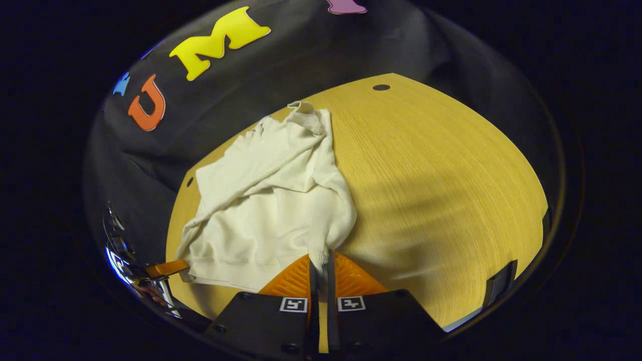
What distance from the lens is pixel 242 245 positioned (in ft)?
0.75

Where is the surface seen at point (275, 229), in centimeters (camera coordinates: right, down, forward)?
(-7.2, 8.0, 23.4)

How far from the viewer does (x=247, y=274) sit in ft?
0.64

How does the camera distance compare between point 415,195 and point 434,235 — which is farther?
point 415,195

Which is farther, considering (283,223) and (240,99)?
(240,99)

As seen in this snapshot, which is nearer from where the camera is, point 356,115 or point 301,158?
point 301,158

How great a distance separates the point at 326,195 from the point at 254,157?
225 millimetres

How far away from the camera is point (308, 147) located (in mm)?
281

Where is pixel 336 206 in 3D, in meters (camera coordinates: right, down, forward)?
(0.020, 0.032, 0.206)

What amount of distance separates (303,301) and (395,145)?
0.860 ft

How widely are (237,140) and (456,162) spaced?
57.2 centimetres

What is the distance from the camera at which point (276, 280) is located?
92 millimetres

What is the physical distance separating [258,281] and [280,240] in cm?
8.2

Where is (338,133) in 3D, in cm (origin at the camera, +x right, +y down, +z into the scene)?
(3.5, -11.8, 31.3)

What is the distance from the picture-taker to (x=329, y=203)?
0.21m

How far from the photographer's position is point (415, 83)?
1.107ft

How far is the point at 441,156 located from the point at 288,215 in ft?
0.84

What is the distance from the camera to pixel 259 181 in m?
0.28

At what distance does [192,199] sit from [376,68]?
861 millimetres

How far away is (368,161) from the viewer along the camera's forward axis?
0.795 ft

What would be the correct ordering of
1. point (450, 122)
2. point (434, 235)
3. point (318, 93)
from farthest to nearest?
point (318, 93), point (450, 122), point (434, 235)

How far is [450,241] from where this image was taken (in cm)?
12.8

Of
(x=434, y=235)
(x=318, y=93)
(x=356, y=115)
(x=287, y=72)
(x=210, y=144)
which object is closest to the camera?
(x=434, y=235)
